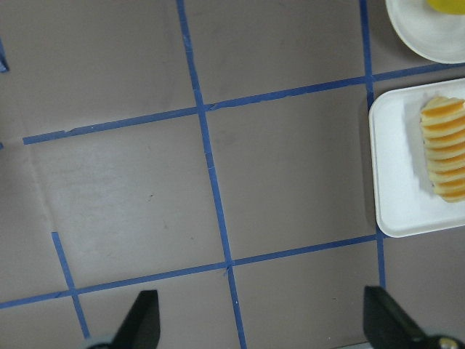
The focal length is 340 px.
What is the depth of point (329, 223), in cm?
51.9
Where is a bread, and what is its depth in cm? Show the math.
Location: (443, 115)
Opposite edges: (442, 97), (442, 198)
Size in pixels = 198 − 97 = 101 px
Physical size ≈ 14.4 cm
Depth = focal length × physical size ÷ size in pixels = 340 × 14.4 ÷ 101 = 48.5 cm
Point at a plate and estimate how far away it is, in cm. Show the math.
Location: (409, 209)
Opposite edges: (417, 86), (417, 233)
Size in pixels = 233 − 86 = 147 px
Physical size ≈ 22.2 cm
Depth = focal length × physical size ÷ size in pixels = 340 × 22.2 ÷ 147 = 51.3 cm
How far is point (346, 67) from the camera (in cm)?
46.8
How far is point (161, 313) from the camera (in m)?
0.54
